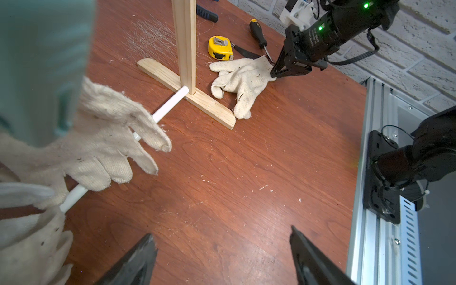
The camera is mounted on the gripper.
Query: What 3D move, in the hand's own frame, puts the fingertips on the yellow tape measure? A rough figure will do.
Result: 1 cm left; 11 cm up; 37 cm forward
